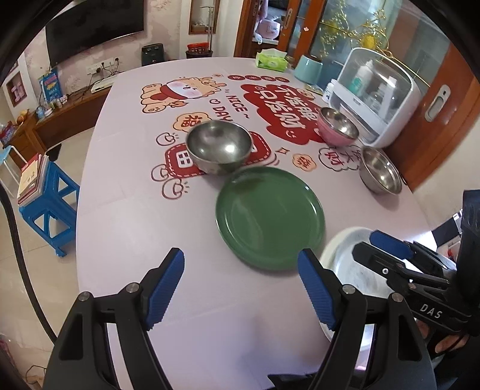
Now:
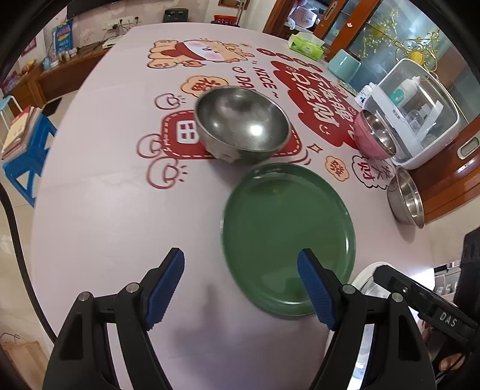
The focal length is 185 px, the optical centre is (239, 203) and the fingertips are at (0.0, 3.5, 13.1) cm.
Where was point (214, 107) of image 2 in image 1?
[198, 139]
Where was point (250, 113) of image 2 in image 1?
[224, 137]
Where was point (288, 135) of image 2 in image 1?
[251, 147]
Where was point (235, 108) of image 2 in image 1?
[213, 136]
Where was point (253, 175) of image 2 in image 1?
[232, 179]
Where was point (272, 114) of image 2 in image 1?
[240, 134]
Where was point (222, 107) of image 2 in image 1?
[204, 137]
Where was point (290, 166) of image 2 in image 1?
[259, 168]
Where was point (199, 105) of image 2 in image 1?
[188, 139]
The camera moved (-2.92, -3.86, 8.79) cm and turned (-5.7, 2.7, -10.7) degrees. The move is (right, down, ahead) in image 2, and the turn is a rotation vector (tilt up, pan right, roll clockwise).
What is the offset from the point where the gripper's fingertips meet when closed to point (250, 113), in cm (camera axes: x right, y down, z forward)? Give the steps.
Match in image 1: (224, 137)
Lens distortion: small
Corrected for the turn = (224, 137) rotated by (5.7, -2.7, 10.7) degrees = (229, 113)
Shift in x = 229 − 250 = -21 px
Pixels from centre = 229 − 239 = -10 px
Depth = (focal length × move right − pixels from centre × move ahead) ÷ shift = (185 × (-2.92) − (-10) × 8.79) ÷ (-21) = (-540.2 − (-87.9)) ÷ (-21) = -452.3 ÷ (-21) = 21.5 cm
Right of the camera ≈ 1.4 cm
Down from the camera ≈ -11.5 cm
Offset = (right, down, depth) − fingertips = (1.4, -11.5, 21.5) − (0.0, 3.5, 13.1) = (1.4, -15.0, 8.4) cm
Between the fingers? no
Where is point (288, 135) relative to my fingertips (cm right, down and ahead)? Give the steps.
Match in image 1: (251, 147)
Lens distortion: too large to triangulate
Estimated depth ≈ 18.8 cm
Right of the camera ≈ 5.4 cm
Down from the camera ≈ -7.4 cm
Offset = (right, down, depth) − fingertips = (5.4, -7.4, 18.8) − (0.0, 3.5, 13.1) = (5.4, -10.9, 5.7) cm
Between the fingers? no
